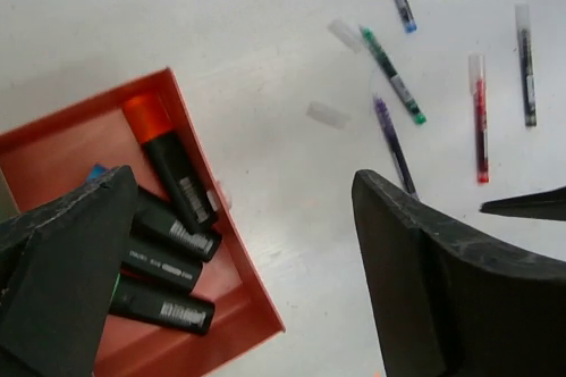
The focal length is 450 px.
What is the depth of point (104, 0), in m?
0.396
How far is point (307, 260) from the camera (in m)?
0.430
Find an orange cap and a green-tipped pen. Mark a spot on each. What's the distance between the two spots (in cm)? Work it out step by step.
Orange cap: at (144, 111), depth ≈ 31.3 cm
Green-tipped pen: at (371, 41), depth ≈ 45.9 cm
Difference across the image ≈ 21.1 cm
Depth difference = 45.9 − 31.3 = 14.6 cm
Straight-line distance = √(difference across the image² + depth difference²) = √(21.1² + 14.6²) = 25.7 cm
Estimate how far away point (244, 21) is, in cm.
42.8
